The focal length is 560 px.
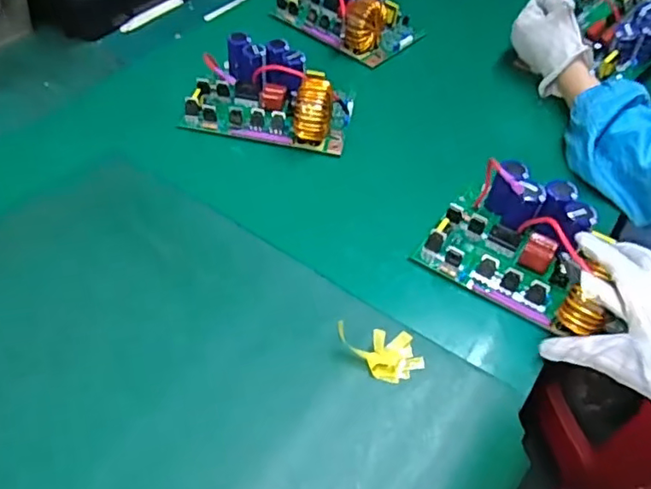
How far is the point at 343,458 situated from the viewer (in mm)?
417

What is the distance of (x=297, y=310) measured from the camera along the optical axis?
1.645ft

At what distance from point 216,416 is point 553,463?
2.880 feet

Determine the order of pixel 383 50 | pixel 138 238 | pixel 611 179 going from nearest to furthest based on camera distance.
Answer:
1. pixel 138 238
2. pixel 611 179
3. pixel 383 50

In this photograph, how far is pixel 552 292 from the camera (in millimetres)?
531

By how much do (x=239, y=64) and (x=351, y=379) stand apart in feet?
1.373

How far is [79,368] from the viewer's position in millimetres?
456

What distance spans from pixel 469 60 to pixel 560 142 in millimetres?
182

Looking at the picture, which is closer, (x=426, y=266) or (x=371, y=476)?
(x=371, y=476)

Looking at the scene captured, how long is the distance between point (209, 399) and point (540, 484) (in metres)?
0.888

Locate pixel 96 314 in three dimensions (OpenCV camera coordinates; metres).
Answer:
(-0.205, 0.063, 0.488)

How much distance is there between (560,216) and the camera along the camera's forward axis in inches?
20.97

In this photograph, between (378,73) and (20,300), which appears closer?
(20,300)

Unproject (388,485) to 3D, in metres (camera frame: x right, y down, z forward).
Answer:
(0.046, 0.177, 0.411)

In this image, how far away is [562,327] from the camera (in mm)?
505

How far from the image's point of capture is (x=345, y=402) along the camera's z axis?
44.7cm

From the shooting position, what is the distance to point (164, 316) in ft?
1.622

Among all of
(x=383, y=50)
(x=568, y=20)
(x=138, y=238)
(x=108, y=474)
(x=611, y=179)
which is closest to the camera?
(x=108, y=474)

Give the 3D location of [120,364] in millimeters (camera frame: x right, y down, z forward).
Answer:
(-176, 103, 465)

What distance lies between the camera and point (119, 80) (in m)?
0.702

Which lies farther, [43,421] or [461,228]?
[461,228]

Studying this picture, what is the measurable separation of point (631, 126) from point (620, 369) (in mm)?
293

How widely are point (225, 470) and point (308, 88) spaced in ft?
1.342
